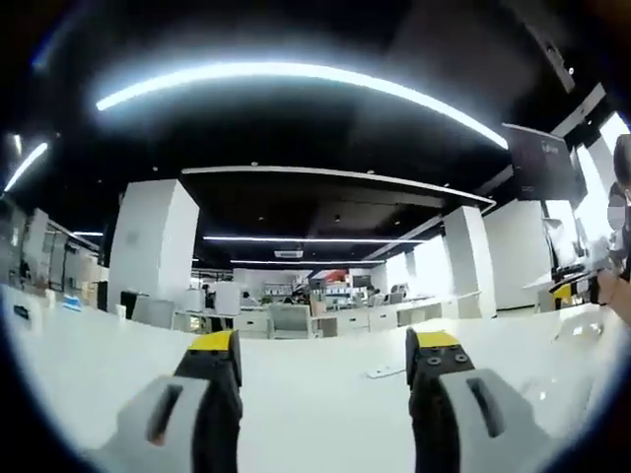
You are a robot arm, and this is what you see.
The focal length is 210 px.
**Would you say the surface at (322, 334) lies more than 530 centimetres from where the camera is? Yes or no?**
No.

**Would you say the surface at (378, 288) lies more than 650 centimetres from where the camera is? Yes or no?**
No.

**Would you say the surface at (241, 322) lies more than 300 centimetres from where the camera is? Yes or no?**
No.

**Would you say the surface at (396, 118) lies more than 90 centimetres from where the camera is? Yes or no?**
Yes.

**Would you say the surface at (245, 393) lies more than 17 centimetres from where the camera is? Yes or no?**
Yes.

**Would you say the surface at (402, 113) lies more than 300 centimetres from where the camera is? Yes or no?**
No.

